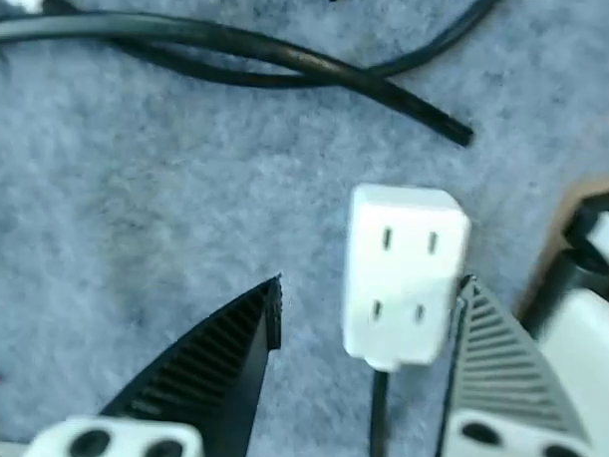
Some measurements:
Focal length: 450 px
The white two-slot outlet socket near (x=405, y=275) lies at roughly 4.6 in from the camera.
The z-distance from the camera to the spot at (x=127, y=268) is 5.6 in.
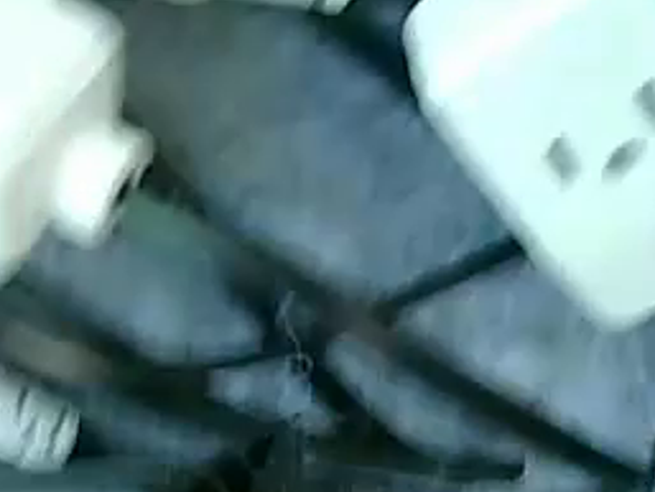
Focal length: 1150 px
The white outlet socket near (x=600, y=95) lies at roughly 5.2 in from the camera.
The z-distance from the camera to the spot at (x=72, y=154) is 5.5 in.
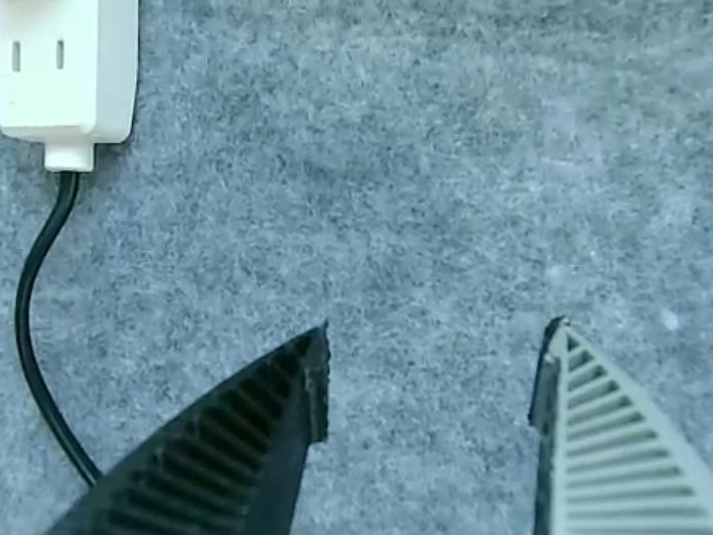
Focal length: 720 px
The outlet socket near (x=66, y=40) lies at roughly 6.6 in from the camera.
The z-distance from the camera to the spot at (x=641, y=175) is 5.9 in.
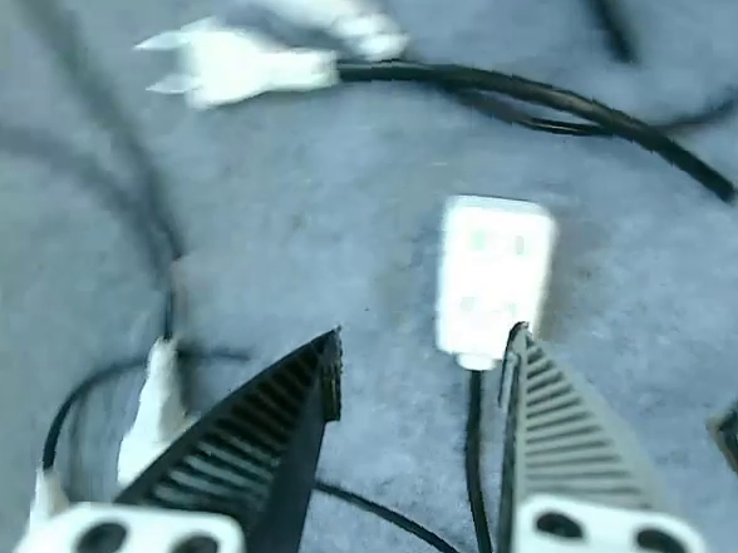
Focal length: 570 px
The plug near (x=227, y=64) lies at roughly 6.4 in from the camera.
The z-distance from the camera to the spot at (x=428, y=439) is 8.8 in.
